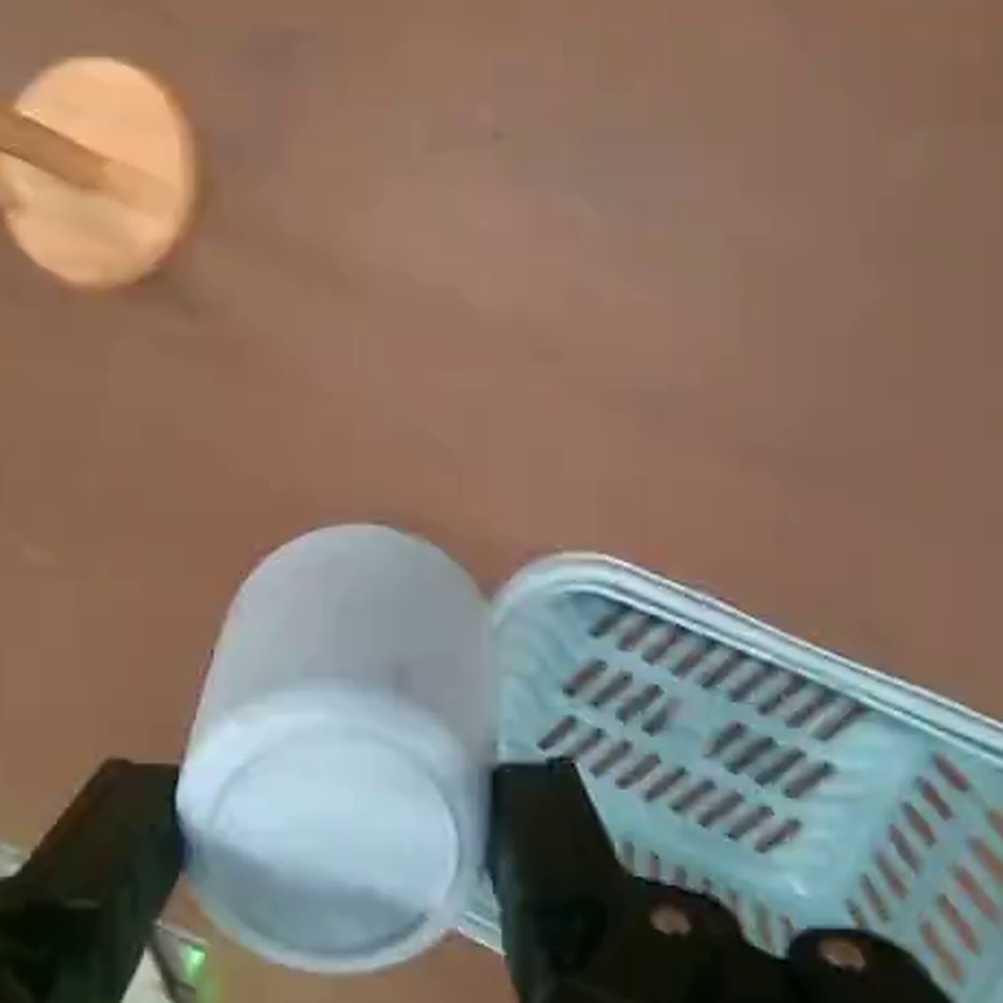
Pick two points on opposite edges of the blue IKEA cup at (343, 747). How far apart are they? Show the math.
Actual span ≈ 4.6 cm
Edges: (190, 736), (490, 759)
Span in the image = √((490 − 190)² + (759 − 736)²) = 301 px
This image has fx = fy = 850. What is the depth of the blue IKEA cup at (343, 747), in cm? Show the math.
Distance = focal length × actual span ÷ span in the image = 850 × 4.6 ÷ 301 = 13.0 cm
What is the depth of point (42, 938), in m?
0.098
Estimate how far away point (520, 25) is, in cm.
49.9
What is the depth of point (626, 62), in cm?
48.7
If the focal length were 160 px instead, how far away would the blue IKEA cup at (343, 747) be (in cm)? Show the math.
Distance = focal length × actual span ÷ span in the image = 160 × 4.6 ÷ 301 = 2.4 cm
